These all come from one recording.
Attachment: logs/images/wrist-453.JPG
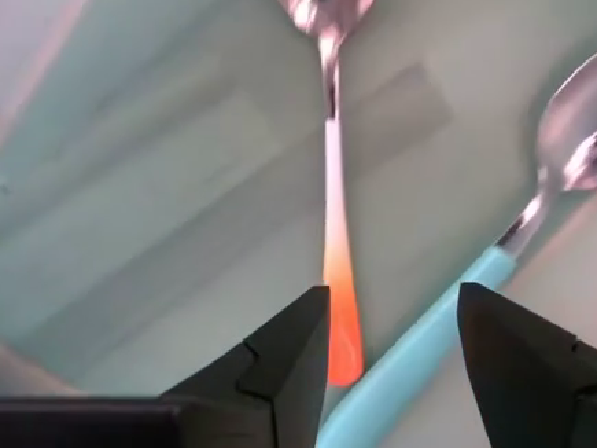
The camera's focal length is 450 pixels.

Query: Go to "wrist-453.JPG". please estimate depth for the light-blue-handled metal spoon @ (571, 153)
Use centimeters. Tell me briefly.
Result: 13 cm.
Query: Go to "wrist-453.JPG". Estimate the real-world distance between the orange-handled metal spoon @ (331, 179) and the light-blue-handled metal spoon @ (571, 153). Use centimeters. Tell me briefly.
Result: 8 cm
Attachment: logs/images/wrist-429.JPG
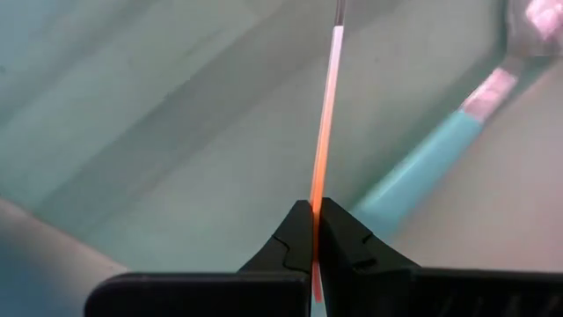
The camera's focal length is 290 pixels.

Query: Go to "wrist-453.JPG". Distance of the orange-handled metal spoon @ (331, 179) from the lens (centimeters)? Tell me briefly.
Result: 15 cm or so.
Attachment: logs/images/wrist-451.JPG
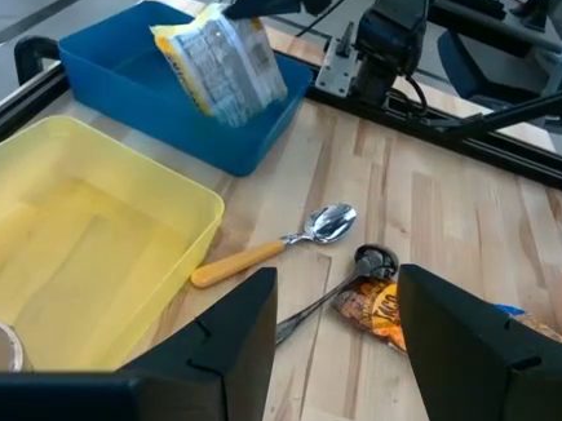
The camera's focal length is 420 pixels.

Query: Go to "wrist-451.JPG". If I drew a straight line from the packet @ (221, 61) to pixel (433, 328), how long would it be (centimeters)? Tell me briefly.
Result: Roughly 40 cm in a straight line.
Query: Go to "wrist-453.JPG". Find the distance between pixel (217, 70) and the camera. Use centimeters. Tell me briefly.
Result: Looks like 15 cm.
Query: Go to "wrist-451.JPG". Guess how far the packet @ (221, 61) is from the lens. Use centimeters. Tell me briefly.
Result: 43 cm.
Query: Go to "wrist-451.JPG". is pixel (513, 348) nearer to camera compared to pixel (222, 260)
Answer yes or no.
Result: yes
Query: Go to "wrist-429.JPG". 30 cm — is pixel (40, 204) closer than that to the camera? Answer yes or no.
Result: yes
